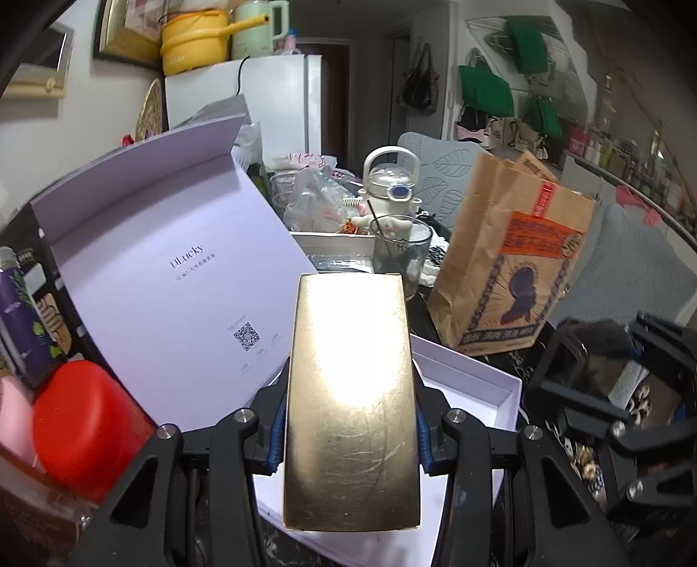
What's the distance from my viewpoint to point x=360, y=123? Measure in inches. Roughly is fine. 115 in
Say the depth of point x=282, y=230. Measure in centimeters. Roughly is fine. 28 cm
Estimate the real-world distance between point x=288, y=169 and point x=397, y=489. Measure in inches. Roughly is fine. 29 in
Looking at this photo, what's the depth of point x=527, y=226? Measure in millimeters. 201 mm
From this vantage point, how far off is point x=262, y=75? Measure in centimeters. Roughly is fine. 58 cm
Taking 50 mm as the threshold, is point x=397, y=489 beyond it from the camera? yes
